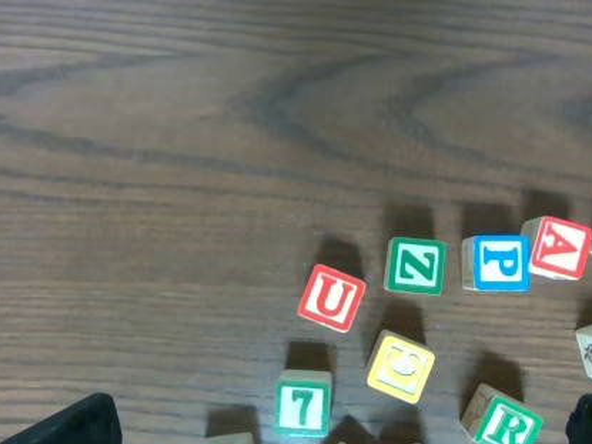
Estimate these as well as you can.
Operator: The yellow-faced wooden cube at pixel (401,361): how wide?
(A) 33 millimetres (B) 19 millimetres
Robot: (A) 33 millimetres
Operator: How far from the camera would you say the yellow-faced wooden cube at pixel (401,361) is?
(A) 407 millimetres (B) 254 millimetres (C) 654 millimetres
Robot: (B) 254 millimetres
